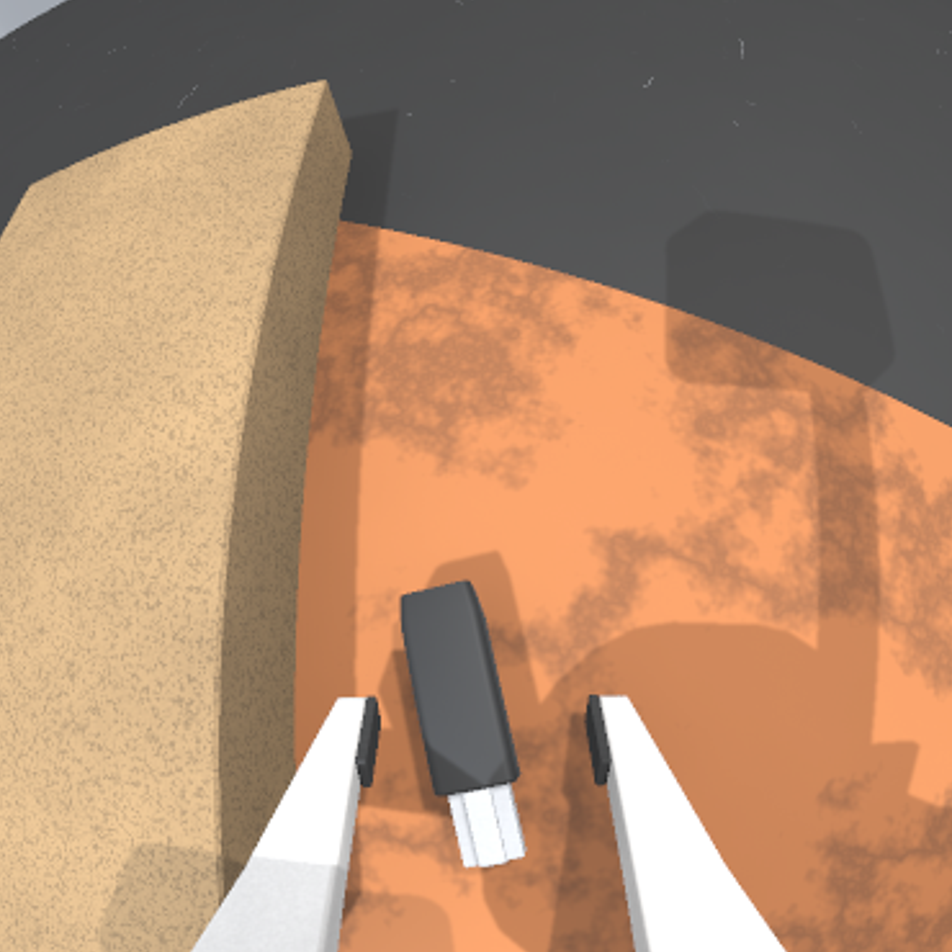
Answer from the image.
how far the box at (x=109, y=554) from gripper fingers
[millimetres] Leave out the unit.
81
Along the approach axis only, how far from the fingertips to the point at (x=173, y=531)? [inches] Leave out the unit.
0.4
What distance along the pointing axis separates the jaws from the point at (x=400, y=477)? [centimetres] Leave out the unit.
4.8
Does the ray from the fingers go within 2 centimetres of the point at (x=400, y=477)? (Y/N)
N
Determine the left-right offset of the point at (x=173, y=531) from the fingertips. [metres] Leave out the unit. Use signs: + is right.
-0.058
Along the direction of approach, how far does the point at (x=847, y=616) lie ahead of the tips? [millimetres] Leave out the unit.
11
